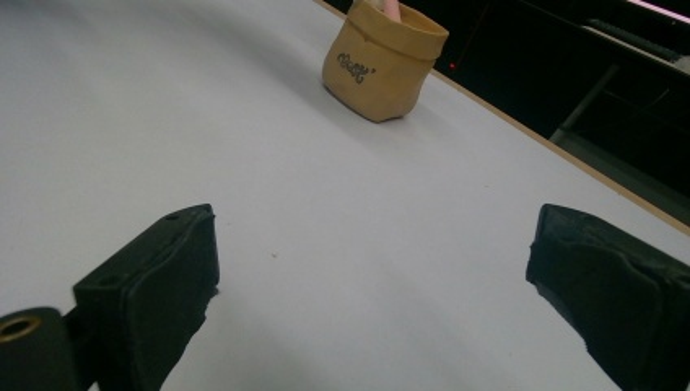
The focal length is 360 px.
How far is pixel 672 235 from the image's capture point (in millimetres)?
313

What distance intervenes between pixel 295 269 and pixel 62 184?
0.105 m

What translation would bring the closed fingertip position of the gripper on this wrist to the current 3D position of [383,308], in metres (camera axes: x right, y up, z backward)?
(0.008, -0.043, -0.042)

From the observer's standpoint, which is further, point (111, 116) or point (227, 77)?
point (227, 77)

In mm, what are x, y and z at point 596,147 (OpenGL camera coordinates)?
(1038, 197, -1446)

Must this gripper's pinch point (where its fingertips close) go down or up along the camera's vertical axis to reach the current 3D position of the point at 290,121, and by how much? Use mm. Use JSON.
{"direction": "up", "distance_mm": 59}

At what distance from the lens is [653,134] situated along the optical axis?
4.435 ft

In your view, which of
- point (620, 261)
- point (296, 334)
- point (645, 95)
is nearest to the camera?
point (620, 261)

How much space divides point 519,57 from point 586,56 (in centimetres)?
27.5

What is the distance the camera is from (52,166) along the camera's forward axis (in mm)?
155

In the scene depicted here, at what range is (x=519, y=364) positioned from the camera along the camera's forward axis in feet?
0.508

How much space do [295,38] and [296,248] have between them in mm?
299

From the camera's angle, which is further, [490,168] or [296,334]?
[490,168]

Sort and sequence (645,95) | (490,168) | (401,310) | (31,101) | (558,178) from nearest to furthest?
(401,310), (31,101), (490,168), (558,178), (645,95)

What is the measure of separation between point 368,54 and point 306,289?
187 millimetres

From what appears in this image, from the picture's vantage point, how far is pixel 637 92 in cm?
132.9

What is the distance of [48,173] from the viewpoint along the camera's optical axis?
15.1cm

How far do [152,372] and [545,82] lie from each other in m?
1.749

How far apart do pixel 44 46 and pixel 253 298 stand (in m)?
0.218

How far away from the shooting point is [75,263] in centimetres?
12.6

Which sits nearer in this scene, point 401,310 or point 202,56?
point 401,310

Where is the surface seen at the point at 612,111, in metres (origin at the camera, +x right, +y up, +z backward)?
(1.053, 0.328, -1.377)

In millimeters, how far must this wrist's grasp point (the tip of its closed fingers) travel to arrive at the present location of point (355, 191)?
101

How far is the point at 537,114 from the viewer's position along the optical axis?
1.520 metres

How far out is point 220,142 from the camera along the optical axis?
8.09 inches

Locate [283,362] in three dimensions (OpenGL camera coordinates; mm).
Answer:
(-21, -59, -124)

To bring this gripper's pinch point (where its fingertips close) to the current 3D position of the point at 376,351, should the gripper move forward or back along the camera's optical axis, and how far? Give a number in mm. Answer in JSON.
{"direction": "forward", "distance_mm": 26}
